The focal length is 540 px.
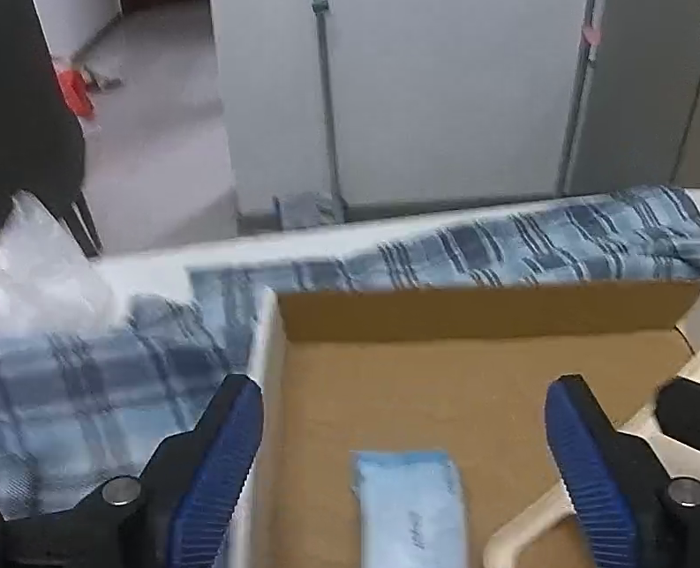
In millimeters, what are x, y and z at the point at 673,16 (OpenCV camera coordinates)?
(628, -523, 833)

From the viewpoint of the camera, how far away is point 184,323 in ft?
0.89

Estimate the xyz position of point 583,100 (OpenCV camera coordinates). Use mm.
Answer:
(621, -491, 1301)

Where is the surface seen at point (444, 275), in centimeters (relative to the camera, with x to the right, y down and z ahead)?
(5.7, -0.5, 32.5)

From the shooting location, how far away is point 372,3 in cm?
111.2

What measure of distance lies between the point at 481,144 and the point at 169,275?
1203mm

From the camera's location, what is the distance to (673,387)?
0.466 feet

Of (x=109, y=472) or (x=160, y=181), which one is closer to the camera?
(x=109, y=472)

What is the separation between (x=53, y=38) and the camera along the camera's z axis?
8.098 feet

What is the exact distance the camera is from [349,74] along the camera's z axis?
123.0cm

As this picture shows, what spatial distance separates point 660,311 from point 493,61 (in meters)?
1.12

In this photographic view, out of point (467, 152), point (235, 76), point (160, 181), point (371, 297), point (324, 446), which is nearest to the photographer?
point (324, 446)

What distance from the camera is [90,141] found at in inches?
81.61

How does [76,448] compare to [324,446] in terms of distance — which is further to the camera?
[324,446]

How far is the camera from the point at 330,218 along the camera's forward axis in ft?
4.86

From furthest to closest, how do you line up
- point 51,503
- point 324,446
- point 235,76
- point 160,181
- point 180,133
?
1. point 180,133
2. point 160,181
3. point 235,76
4. point 324,446
5. point 51,503

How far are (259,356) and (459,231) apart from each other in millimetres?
181

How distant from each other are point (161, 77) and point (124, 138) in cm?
62.3

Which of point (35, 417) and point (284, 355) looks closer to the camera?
point (35, 417)

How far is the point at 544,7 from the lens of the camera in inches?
44.17

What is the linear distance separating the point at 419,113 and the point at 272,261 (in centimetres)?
108.2

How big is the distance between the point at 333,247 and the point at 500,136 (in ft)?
3.78

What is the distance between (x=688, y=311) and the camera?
26.9 cm
